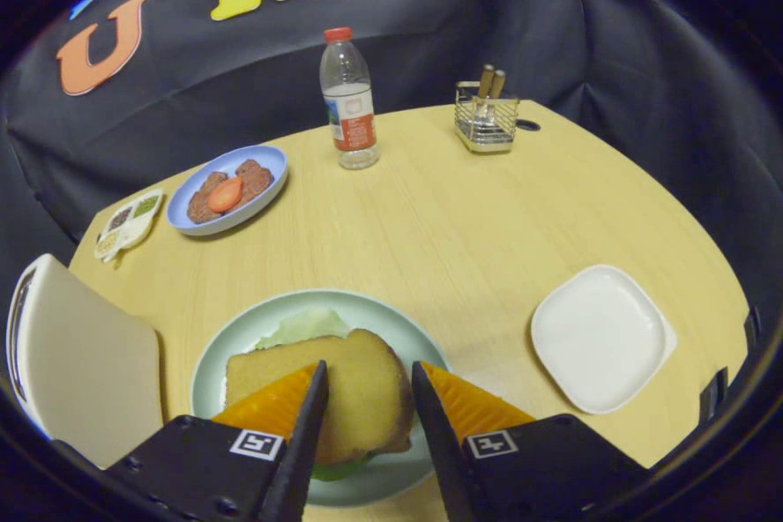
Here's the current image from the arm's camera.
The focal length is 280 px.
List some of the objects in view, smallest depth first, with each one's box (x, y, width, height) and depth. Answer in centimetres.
green lettuce leaf: [255, 308, 96, 41], 21.5 cm
plastic bottle: [319, 27, 60, 142], 28.7 cm
tomato slice: [207, 176, 35, 37], 35.8 cm
brown meat patty: [187, 171, 41, 53], 35.8 cm
metal wire basket: [455, 81, 64, 72], 36.6 cm
brown meat patty: [236, 160, 36, 46], 39.5 cm
blue plate: [166, 145, 121, 91], 42.4 cm

